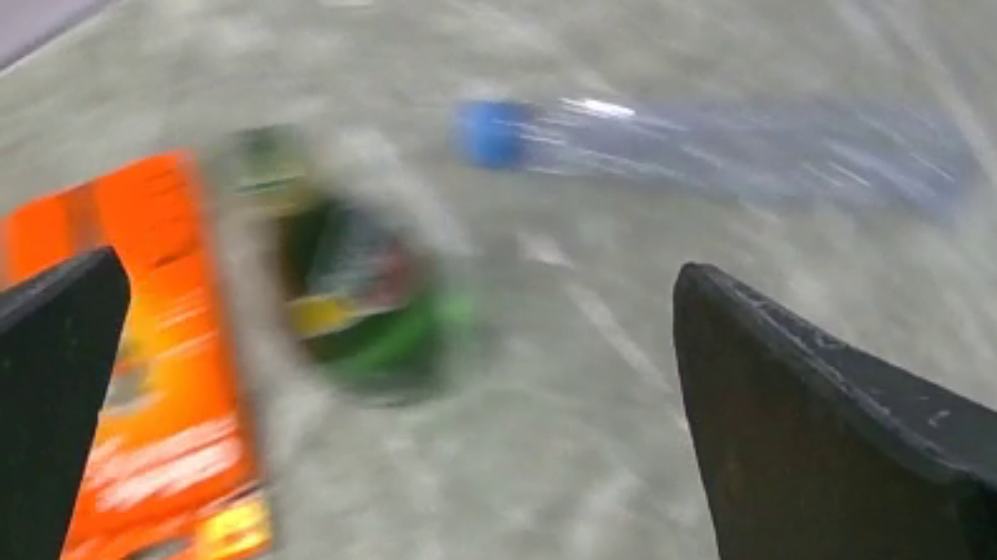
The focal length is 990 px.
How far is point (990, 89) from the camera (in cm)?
47.4
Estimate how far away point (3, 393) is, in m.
0.11
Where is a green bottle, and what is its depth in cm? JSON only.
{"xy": [367, 312], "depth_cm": 36.1}
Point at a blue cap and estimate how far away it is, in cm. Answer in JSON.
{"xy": [483, 124], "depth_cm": 47.9}
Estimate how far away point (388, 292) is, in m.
0.36
